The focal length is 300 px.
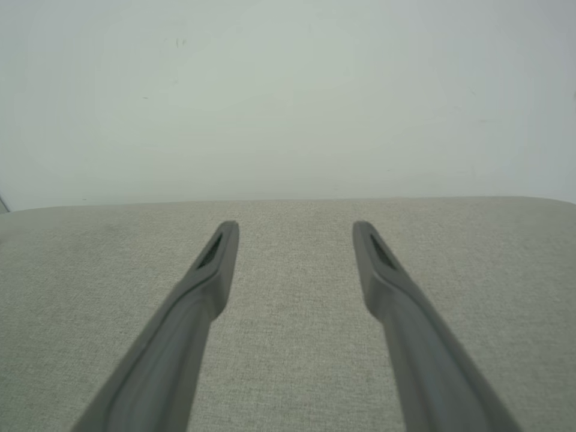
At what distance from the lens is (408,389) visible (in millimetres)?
62

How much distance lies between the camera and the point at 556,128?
19.94 inches

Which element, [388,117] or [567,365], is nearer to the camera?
[567,365]

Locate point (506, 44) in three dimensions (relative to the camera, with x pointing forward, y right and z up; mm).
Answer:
(455, 355, 279)

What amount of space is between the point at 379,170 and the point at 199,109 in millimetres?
381

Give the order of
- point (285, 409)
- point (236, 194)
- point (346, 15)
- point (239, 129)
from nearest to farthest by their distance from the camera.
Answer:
point (285, 409) < point (346, 15) < point (239, 129) < point (236, 194)

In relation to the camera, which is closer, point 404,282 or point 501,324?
point 404,282

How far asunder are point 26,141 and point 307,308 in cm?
80.8

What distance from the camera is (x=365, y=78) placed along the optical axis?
1.675 feet

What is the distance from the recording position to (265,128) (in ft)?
1.910

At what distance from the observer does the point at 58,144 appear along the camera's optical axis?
67.7 cm

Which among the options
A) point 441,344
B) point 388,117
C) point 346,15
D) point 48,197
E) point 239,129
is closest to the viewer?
point 441,344

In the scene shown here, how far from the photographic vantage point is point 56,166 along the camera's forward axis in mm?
709

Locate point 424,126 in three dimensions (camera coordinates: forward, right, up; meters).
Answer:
(0.538, 0.254, 0.166)

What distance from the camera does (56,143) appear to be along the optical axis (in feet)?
2.217

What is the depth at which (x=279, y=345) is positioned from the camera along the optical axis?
9.49 inches

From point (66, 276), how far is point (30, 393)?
148mm

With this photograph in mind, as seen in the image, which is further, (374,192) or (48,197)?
(48,197)

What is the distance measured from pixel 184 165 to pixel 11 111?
1.375 ft

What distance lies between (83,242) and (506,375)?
19.68 inches

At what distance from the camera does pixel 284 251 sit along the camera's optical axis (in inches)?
13.57

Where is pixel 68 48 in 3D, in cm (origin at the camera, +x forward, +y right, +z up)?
(55.7, -42.8, 32.8)
